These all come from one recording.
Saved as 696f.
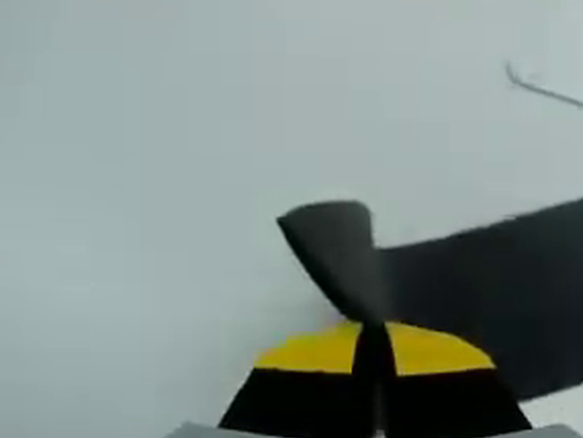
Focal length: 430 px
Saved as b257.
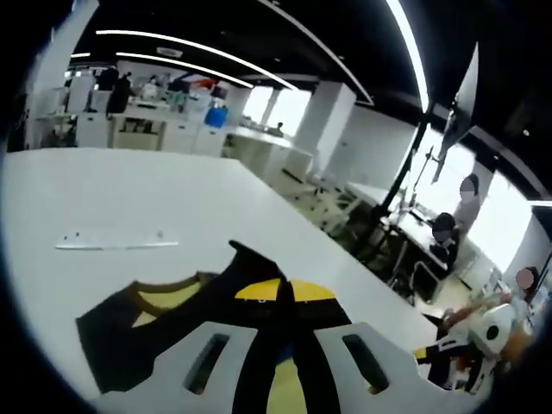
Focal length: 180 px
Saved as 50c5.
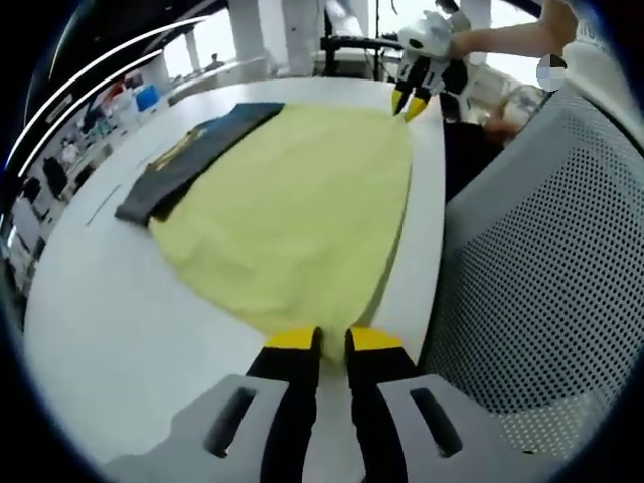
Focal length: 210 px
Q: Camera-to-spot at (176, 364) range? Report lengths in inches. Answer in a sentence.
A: Relative to the camera, the spot at (176, 364) sits at a depth of 4.1 inches.
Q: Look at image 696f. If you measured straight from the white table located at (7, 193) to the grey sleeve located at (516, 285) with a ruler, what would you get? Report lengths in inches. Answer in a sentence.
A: The white table located at (7, 193) and the grey sleeve located at (516, 285) sit about 13.5 inches from each other.
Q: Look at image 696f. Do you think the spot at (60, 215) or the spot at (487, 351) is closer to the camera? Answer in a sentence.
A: Between the spot at (60, 215) and the spot at (487, 351), the one that comes first in depth is the spot at (487, 351).
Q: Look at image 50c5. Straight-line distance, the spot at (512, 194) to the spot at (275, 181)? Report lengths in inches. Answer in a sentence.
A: A string stretched from the spot at (512, 194) to the spot at (275, 181) would measure 8.6 inches.
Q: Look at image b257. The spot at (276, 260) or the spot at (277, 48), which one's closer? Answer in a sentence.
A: Between the spot at (277, 48) and the spot at (276, 260), the one that comes first in depth is the spot at (276, 260).
